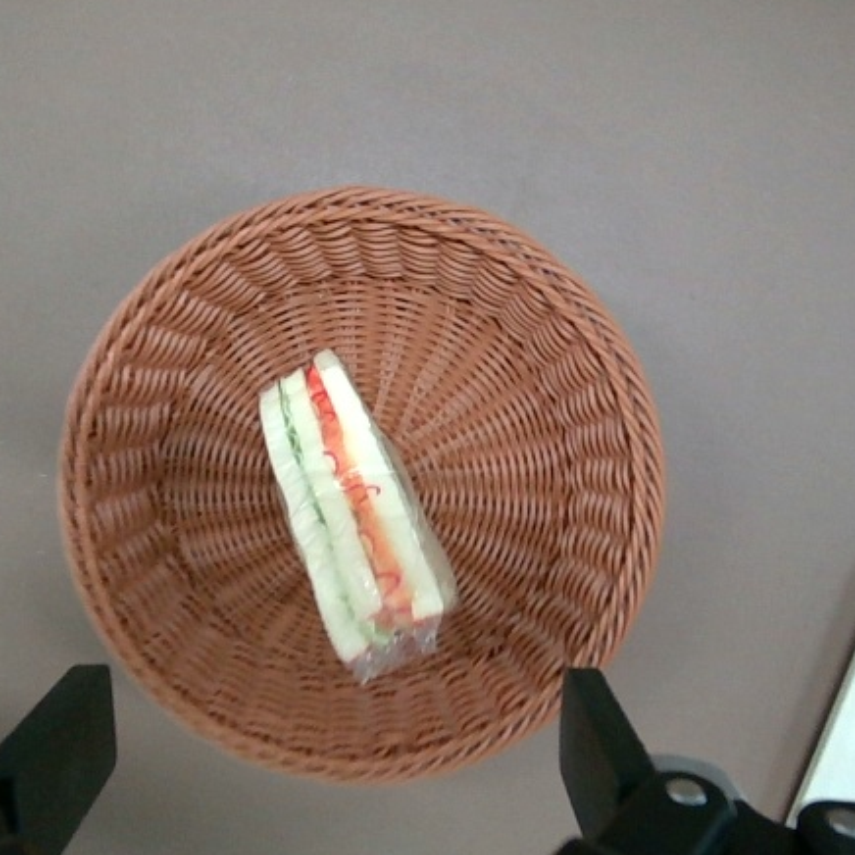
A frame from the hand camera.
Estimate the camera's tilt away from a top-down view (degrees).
7°
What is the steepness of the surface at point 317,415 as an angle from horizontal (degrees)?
46°
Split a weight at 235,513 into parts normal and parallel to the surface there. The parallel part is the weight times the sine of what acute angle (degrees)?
5°
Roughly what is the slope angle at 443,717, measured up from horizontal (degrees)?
58°
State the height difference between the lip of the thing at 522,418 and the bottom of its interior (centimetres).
4.4 cm
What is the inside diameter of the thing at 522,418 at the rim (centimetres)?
27.3 cm
